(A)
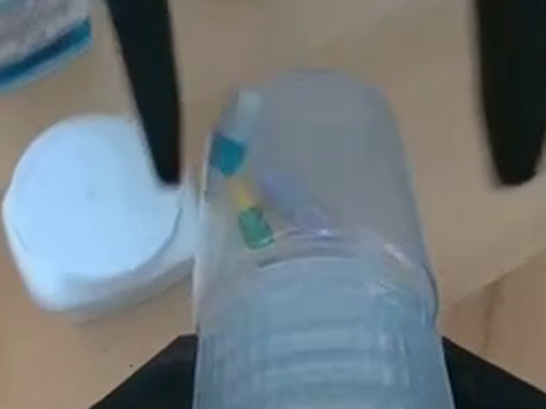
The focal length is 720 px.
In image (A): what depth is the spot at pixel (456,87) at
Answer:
about 11.1 inches
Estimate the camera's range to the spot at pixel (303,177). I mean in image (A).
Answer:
about 4.0 inches
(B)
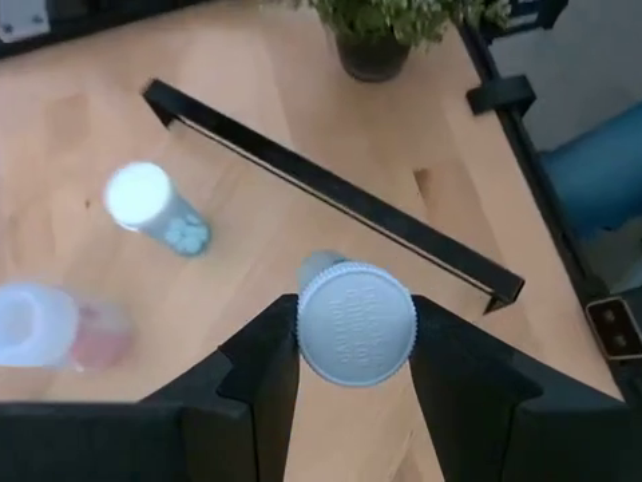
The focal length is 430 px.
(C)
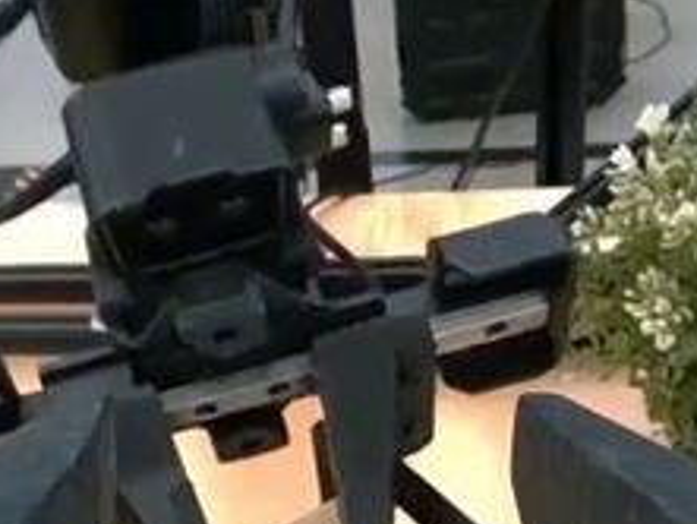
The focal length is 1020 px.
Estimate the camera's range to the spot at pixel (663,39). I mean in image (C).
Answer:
about 113.1 inches
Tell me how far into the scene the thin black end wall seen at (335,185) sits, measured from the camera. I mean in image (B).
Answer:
about 7.8 inches
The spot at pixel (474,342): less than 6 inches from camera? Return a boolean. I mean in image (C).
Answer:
false
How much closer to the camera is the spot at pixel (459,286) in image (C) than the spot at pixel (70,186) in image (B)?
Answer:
5.0 inches
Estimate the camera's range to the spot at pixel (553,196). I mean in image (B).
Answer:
about 14.6 inches
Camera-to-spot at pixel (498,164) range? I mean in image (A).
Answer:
about 5.0 inches
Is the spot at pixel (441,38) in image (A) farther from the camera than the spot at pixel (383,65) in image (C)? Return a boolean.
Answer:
false
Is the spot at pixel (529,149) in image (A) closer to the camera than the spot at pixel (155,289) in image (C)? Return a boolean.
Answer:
true
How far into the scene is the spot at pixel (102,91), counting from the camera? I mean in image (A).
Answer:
about 10.3 inches
